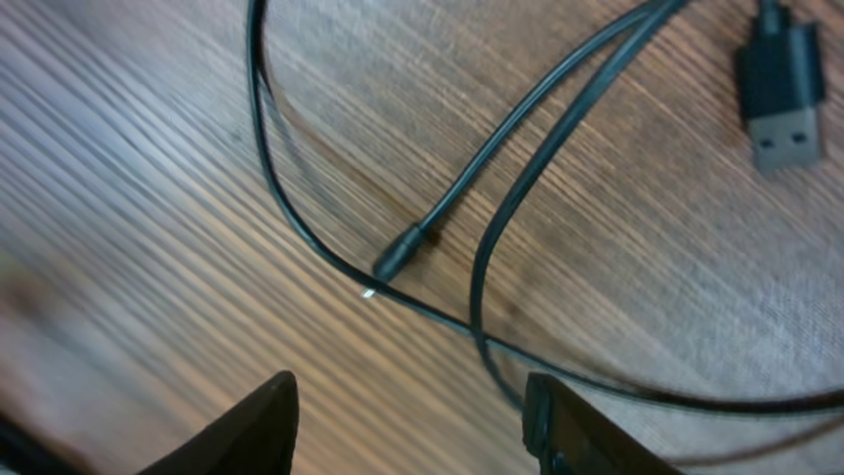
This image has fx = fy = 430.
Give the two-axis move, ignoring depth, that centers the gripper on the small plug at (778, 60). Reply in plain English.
To center the small plug at (778, 60) on the tool axis, the gripper moves 3in right and 3in up.
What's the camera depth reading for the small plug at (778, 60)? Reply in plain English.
The depth at the small plug at (778, 60) is 4in.
